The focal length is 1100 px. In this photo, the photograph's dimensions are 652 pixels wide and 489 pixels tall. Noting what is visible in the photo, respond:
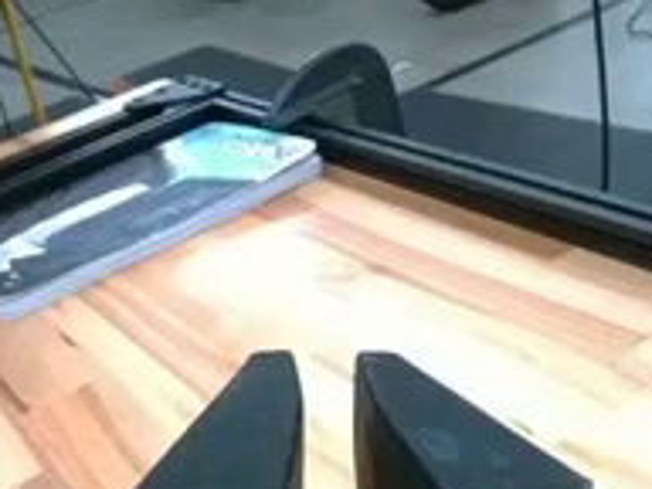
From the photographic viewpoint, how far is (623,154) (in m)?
2.702

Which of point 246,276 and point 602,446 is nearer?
point 602,446

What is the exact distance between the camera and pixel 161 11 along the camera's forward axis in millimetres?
5212

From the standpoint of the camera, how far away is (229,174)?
0.679m

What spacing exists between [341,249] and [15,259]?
0.668 ft

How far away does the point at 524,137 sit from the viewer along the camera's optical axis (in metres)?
2.922

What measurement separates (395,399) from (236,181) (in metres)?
0.579

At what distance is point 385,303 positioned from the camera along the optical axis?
509 mm

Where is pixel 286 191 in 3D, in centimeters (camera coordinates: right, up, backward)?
(-2.5, 3.2, -65.7)

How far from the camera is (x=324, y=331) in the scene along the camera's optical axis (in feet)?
1.643

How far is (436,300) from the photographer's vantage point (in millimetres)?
502

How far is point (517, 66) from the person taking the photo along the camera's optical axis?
3451mm

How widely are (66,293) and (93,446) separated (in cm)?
16.0

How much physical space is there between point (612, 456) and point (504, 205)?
19.6 cm

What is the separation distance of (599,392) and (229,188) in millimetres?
305

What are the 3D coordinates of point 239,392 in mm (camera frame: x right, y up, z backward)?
(-8, -13, -95)

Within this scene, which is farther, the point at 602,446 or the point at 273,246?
the point at 273,246

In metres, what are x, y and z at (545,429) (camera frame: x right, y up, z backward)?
(0.078, -0.066, -0.405)

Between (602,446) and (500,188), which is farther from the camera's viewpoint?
(500,188)

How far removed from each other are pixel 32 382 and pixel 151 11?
4.928 m

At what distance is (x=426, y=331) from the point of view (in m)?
0.480
